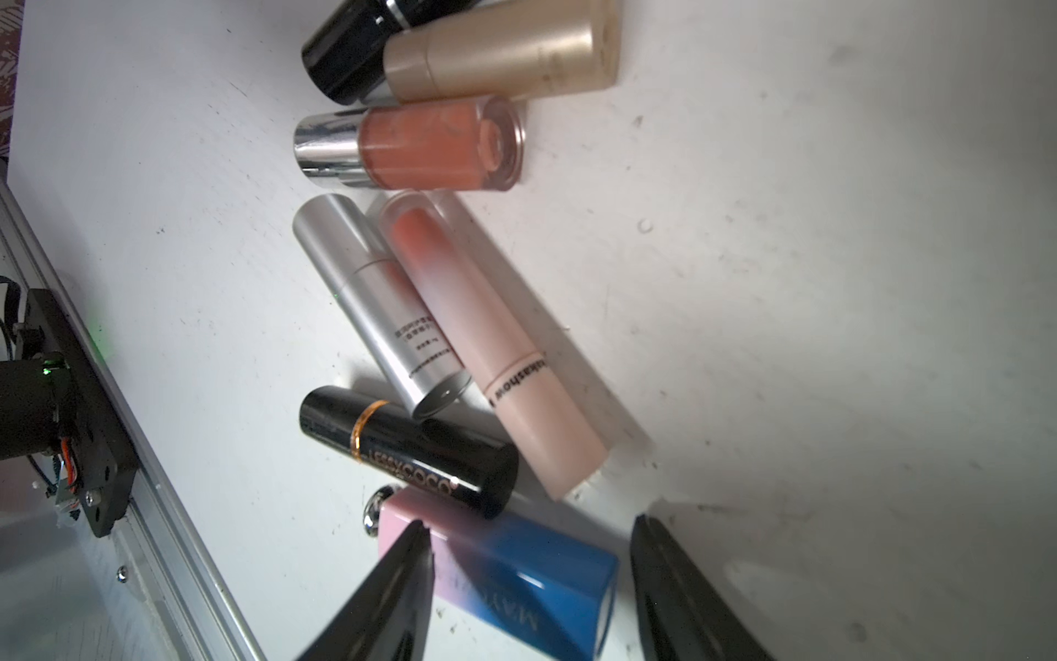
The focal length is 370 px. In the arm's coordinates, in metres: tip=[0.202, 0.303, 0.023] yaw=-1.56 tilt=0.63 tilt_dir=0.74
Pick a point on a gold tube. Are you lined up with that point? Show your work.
Gold tube: pixel (519, 49)
Spot straight below the gripper: (536, 531)
Offset right in the picture ≈ -0.001 m
Offset up in the picture ≈ 0.113 m
Picture right, in the arm's axes = (cos(yaw), sin(yaw)) = (cos(-1.56), sin(-1.56)) = (0.011, -1.000)
Picture up, in the arm's axes = (-sin(yaw), cos(yaw)) = (1.000, 0.011)
Move = offset right · picture right + offset up · picture up = -0.001 · (0.011, -1.000) + 0.113 · (1.000, 0.011) = (0.113, 0.002) m
Goal = tip + move = (0.202, 0.303) + (0.113, 0.002) = (0.315, 0.305) m
Distance to move = √(0.113² + 0.002²) = 0.113 m
Lined up (within 0.02 m)? 0.113 ≥ 0.02, so no
